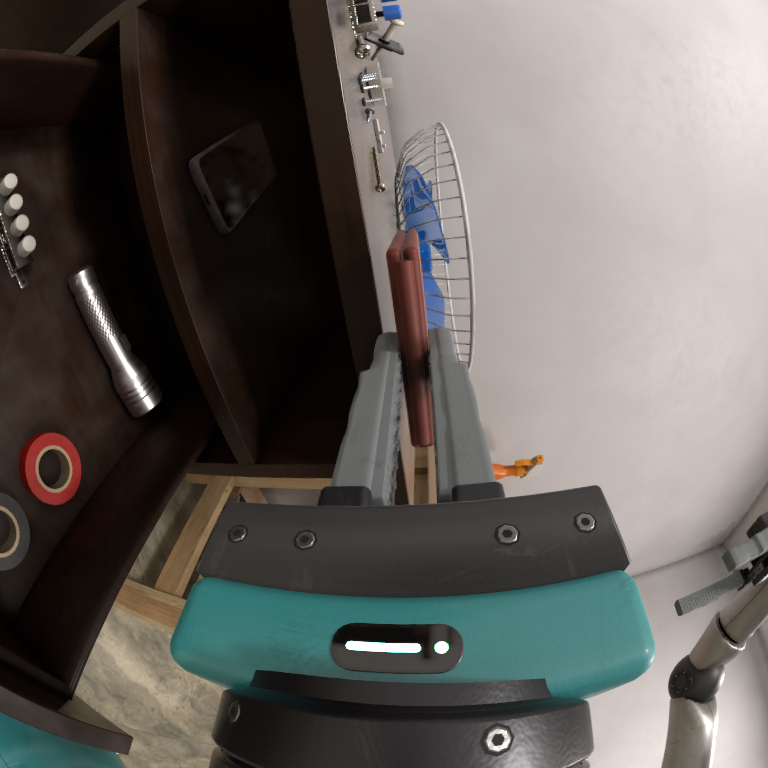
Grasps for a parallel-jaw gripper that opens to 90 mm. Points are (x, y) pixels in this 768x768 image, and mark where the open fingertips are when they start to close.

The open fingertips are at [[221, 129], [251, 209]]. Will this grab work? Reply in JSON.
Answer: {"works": true}

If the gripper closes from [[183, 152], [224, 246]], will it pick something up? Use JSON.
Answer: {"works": false, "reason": "slips"}

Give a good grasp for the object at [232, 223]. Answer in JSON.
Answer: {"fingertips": [[222, 129], [253, 207]]}

